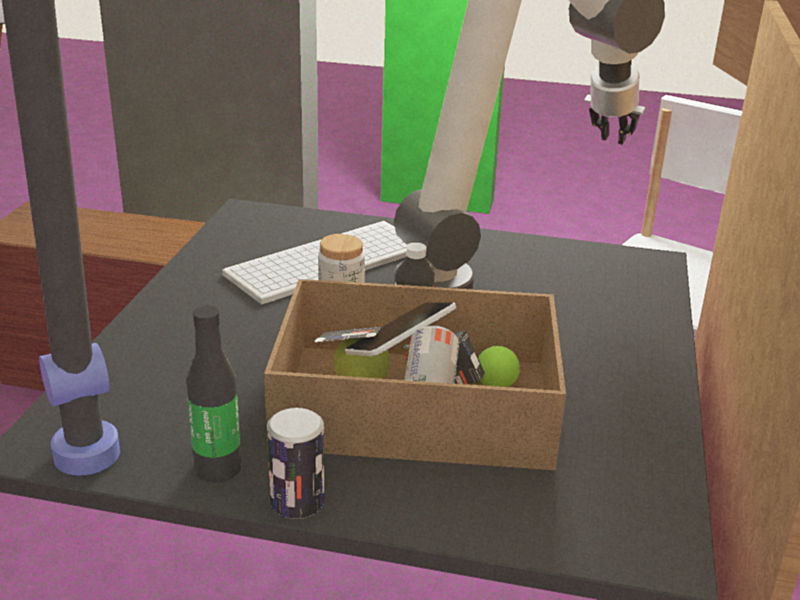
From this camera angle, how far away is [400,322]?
1.38m

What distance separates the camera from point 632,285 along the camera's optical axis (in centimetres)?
173.6

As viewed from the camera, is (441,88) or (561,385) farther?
(441,88)

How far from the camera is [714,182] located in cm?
253.0

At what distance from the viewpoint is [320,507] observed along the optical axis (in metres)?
1.19

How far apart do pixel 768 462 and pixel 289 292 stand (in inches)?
32.65

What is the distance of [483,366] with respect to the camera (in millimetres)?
1401

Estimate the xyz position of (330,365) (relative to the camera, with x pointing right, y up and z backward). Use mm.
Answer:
(-105, -99, -1473)

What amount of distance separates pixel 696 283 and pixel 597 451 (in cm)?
127.0

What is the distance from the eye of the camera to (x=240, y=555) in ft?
7.28

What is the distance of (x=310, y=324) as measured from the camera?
149.4 cm

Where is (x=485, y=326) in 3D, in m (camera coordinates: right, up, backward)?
(0.129, -0.040, -1.472)

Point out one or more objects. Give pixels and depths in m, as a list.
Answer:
- phone (400,328): 1.352 m
- can (296,463): 1.133 m

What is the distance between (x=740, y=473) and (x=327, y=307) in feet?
2.07

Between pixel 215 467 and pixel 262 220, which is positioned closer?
pixel 215 467

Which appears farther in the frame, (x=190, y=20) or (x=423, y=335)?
(x=190, y=20)

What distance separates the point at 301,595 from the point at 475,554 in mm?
1086

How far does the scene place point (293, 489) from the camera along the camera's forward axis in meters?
1.15
